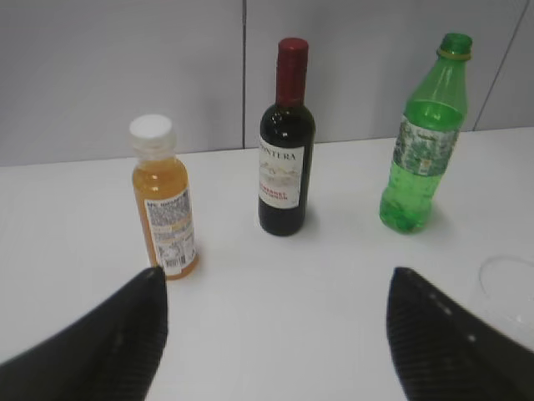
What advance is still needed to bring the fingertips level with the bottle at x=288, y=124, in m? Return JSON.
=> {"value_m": 0.299}
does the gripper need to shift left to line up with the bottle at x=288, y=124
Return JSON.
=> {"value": false}
